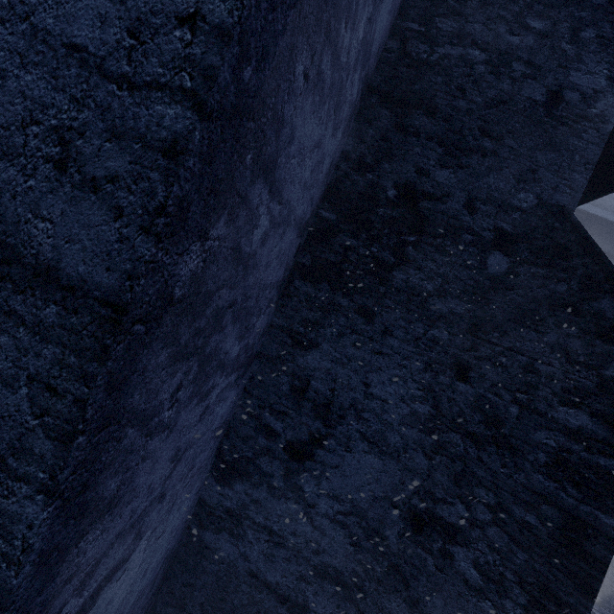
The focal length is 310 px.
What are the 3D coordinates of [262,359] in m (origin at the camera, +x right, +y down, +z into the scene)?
(-0.49, 0.57, 3.35)

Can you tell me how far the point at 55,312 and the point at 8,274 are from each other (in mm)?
195

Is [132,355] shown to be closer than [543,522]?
Yes

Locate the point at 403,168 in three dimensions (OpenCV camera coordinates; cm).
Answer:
(102, -146, 323)

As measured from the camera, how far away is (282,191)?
74.8 inches

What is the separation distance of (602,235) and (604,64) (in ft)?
66.8

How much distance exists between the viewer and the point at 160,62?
2.99ft

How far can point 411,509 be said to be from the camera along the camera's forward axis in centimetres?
306

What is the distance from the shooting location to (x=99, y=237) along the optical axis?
92 centimetres

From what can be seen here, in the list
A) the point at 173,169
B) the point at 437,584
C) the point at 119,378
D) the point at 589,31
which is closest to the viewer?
the point at 173,169

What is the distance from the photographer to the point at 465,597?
8.63ft

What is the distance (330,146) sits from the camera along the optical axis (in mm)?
2684

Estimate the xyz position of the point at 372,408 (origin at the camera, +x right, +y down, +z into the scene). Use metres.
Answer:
(0.69, 1.06, 3.23)

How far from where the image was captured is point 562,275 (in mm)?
2756

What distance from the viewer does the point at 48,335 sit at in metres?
0.93

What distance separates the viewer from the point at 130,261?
0.91 m

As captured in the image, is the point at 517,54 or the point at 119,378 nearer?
the point at 119,378

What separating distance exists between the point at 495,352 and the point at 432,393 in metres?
0.73

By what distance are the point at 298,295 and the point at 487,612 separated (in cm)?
316

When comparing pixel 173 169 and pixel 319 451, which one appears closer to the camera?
pixel 173 169

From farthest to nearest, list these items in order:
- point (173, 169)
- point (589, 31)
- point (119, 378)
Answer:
point (589, 31) > point (119, 378) > point (173, 169)

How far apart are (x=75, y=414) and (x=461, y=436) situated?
3.14 m

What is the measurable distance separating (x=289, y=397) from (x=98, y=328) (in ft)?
8.53
